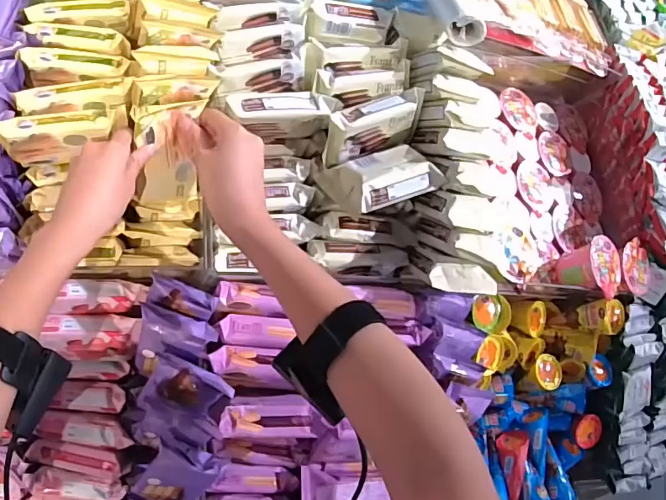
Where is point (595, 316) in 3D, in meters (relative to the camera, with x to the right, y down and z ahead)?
(0.373, 0.066, 0.648)

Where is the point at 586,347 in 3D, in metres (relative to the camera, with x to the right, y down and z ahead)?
(0.372, 0.110, 0.668)

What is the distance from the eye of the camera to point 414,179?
20.69 inches

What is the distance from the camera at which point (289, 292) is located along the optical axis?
1.159 ft

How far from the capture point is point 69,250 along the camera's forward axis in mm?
331

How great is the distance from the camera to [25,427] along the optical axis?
30.6 cm

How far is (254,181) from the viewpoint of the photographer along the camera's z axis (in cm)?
40.5

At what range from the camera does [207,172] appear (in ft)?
1.315

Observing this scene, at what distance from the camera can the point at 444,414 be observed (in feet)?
0.939

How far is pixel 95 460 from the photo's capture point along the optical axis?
458 millimetres

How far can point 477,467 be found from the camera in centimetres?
27.1

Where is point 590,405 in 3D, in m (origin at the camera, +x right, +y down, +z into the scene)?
(0.409, 0.196, 0.692)
